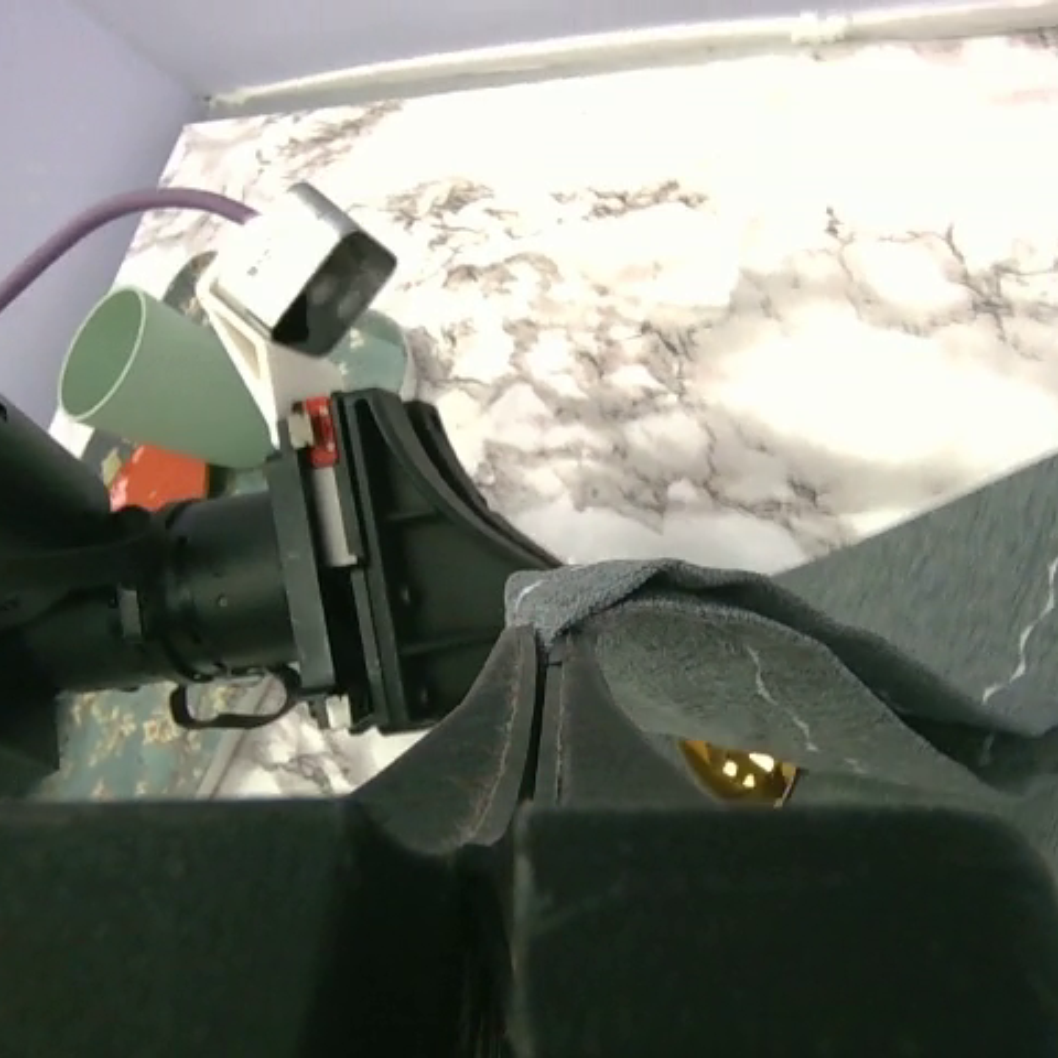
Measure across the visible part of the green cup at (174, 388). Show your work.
Real span ≈ 6.8 cm
Edges: (155, 443), (197, 325)
Apparent span = √((197 - 155)² + (443 - 325)²) = 125 px
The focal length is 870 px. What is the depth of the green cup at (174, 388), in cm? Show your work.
Distance = focal length · real span / apparent span = 870 · 6.8 / 125 = 47.3 cm
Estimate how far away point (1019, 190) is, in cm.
31.7
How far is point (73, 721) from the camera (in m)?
0.564
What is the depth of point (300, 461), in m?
0.243
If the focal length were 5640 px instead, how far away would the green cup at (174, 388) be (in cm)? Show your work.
Distance = focal length · real span / apparent span = 5640 · 6.8 / 125 = 306.8 cm
